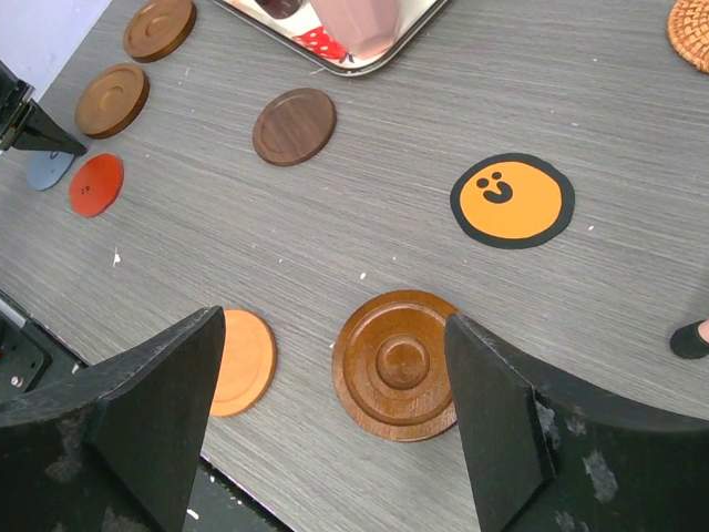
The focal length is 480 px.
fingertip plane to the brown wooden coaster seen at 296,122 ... 13.0 inches
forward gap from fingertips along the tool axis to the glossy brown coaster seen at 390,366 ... 3.4 inches
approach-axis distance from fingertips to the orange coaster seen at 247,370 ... 4.0 inches
